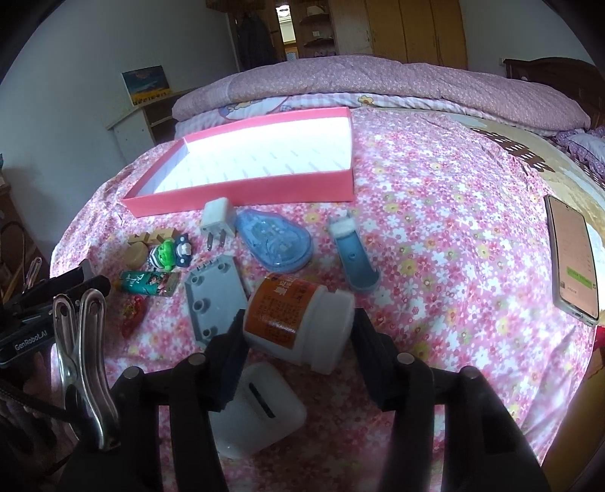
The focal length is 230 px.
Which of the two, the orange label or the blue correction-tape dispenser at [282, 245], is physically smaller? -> orange label
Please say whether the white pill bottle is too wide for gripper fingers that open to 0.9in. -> yes
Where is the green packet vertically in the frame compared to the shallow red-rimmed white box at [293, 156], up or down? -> down
